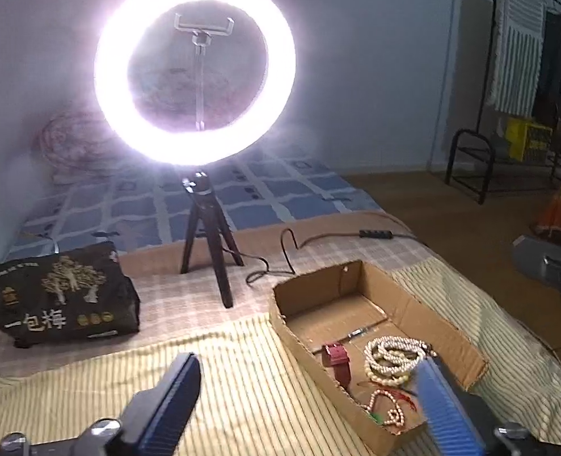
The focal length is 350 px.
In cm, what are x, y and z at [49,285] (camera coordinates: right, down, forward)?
(-31.9, 6.9, 40.1)

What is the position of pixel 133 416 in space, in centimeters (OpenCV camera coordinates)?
(-4.2, 5.0, 8.0)

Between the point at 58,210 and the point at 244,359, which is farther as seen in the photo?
the point at 58,210

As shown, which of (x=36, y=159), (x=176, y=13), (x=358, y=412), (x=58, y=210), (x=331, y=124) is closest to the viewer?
(x=358, y=412)

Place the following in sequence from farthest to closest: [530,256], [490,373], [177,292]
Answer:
[177,292], [490,373], [530,256]

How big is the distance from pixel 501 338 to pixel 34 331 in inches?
27.96

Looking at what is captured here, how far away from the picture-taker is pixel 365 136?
201.1cm

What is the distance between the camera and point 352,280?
529 millimetres

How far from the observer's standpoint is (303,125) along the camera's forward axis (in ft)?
6.09

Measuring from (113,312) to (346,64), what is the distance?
176.7cm

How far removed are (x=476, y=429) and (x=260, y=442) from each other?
0.31m

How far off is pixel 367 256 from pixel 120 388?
0.48m

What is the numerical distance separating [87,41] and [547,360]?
5.948ft

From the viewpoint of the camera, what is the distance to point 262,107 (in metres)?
0.47

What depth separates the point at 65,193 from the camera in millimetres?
1007

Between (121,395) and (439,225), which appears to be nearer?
(121,395)

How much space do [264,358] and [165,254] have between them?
32.5 cm

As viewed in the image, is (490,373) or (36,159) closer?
(490,373)

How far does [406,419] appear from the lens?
1.089ft

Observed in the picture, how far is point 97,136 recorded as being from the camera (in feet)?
3.45

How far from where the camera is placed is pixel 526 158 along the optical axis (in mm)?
1853

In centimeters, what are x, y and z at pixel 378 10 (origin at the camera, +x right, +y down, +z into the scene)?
(51.4, -123.9, 163.8)

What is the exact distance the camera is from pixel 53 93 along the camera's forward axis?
1155 mm
